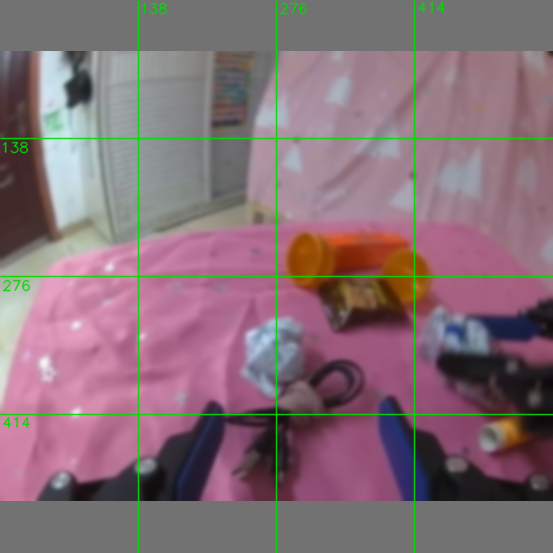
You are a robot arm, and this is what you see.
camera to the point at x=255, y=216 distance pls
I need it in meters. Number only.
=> 1.790
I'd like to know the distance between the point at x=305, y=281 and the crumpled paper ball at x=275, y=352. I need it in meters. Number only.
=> 0.089
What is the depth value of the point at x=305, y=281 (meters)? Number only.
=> 0.230
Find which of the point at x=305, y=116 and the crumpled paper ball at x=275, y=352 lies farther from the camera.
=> point at x=305, y=116
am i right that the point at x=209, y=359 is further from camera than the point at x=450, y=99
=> No.
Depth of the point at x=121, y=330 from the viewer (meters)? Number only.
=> 0.184
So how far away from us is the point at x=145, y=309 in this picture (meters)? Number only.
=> 0.203
